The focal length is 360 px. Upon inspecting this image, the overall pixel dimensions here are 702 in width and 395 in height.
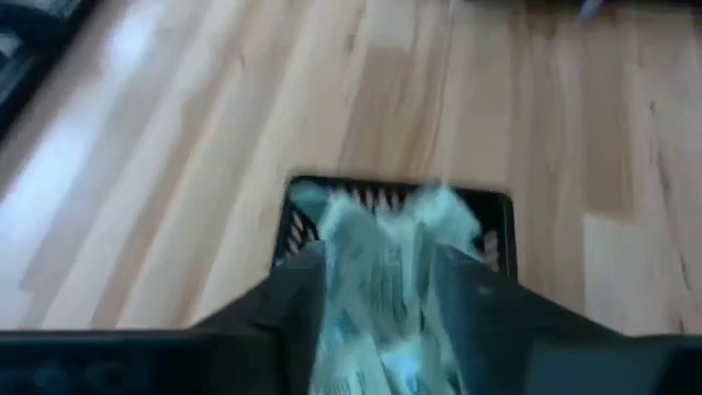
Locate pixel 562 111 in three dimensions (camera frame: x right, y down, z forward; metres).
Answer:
(0.151, -0.065, 0.256)

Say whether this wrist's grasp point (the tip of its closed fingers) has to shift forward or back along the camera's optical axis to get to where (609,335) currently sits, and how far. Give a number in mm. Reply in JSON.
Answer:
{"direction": "back", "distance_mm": 53}

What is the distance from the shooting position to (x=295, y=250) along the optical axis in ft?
0.556

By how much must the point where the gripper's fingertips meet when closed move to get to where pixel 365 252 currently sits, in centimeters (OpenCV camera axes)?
(-0.5, 0.4, 5.0)

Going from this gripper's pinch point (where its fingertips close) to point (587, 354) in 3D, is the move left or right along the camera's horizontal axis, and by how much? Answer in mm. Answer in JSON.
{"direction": "right", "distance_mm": 23}

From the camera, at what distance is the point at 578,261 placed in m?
0.212

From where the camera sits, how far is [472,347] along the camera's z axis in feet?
0.283

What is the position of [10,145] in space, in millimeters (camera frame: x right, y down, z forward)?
(-250, -40, 256)

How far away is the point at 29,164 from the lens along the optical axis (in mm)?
250

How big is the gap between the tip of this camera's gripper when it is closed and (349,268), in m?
0.048

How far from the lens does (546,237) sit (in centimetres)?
21.9

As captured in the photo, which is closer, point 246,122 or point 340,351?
point 340,351

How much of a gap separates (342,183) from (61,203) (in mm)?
200

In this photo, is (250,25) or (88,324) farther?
(250,25)

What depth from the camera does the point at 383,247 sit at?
0.162 meters

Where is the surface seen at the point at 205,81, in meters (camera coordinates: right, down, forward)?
(-0.116, -0.093, 0.275)

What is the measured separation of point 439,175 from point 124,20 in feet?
0.983

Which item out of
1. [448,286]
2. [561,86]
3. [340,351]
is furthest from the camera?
[561,86]

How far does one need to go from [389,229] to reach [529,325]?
0.103 meters

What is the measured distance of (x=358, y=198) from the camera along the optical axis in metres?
0.174

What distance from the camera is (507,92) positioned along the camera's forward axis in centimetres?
26.4

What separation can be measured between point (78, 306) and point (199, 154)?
0.118 m

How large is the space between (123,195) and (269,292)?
214mm

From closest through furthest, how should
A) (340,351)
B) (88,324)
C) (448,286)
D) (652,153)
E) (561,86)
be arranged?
1. (448,286)
2. (340,351)
3. (88,324)
4. (652,153)
5. (561,86)

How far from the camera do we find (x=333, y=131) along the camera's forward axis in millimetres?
254

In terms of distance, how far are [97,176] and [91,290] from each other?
80 millimetres

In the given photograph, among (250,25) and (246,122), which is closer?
(246,122)
